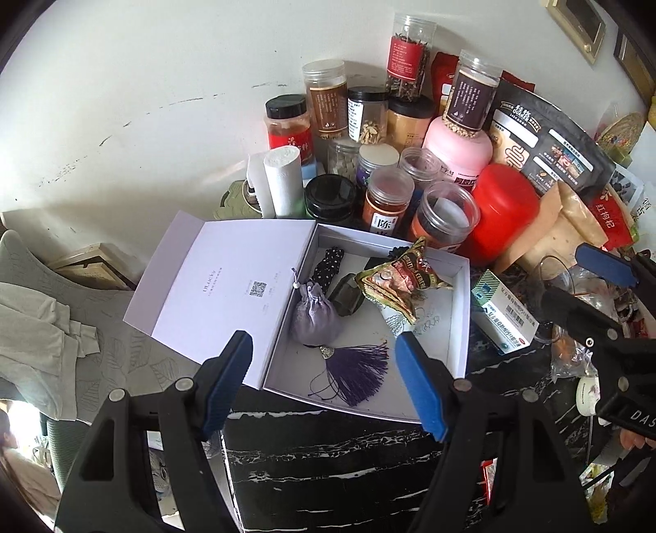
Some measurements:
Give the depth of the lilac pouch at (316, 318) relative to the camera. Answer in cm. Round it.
29 centimeters.
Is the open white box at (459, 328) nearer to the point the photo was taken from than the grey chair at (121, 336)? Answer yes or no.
Yes.
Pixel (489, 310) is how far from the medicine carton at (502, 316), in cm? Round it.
2 centimeters.
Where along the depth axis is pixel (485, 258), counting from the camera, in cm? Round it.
34 centimeters.
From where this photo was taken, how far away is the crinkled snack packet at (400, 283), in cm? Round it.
26 centimeters.
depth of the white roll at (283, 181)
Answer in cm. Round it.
31 centimeters.
